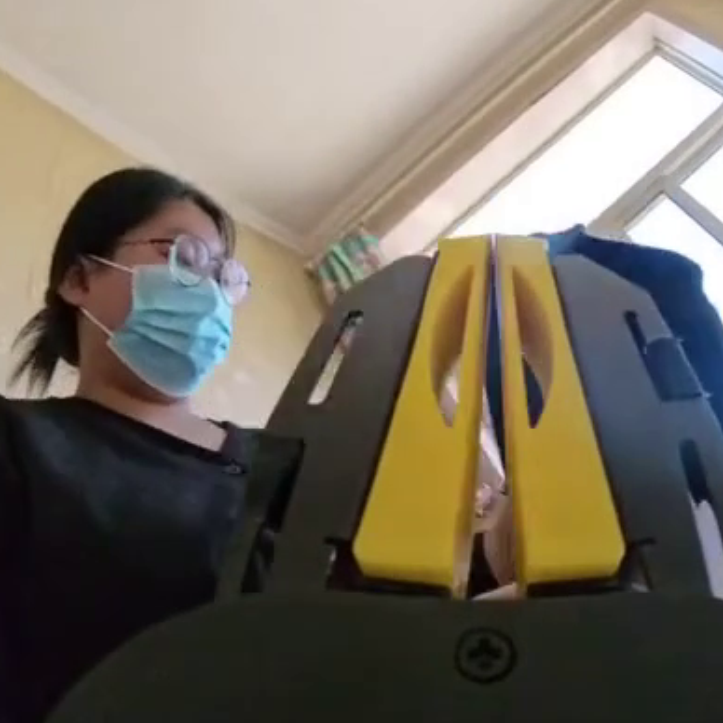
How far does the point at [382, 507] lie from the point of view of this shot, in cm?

7.2

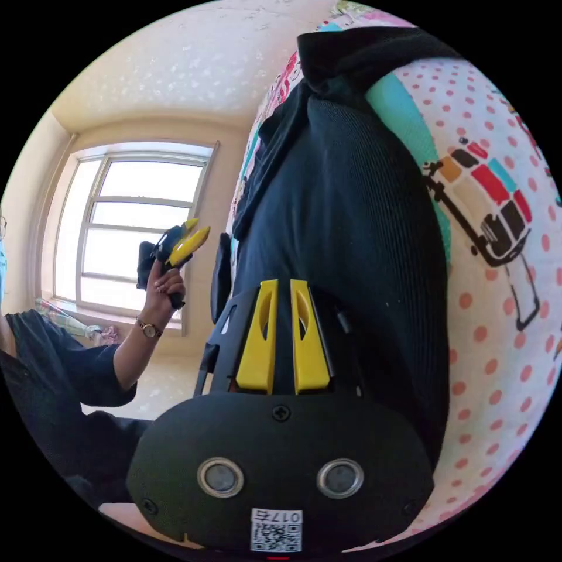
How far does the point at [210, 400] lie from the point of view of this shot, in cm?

4.7

